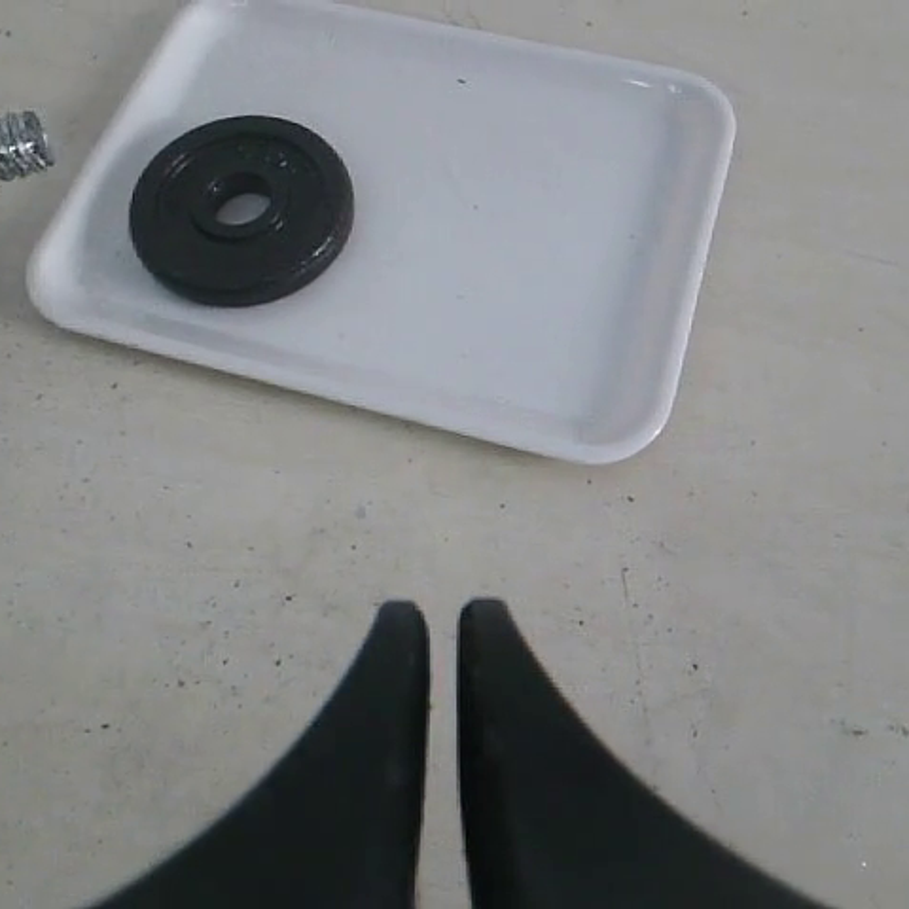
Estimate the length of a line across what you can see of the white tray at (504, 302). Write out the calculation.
Physical span ≈ 26.2 cm
Edge pixels: (99, 142), (700, 283)
Apparent span = √((700 − 99)² + (283 − 142)²) = 617 px
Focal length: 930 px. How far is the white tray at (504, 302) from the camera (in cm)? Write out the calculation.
Depth = focal length × physical span / apparent span = 930 × 26.2 / 617 = 39.5 cm
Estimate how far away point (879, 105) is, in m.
0.409
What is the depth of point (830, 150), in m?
0.399
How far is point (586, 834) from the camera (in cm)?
6.8
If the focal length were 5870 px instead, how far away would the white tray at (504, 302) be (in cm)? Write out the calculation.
Depth = focal length × physical span / apparent span = 5870 × 26.2 / 617 = 249.3 cm
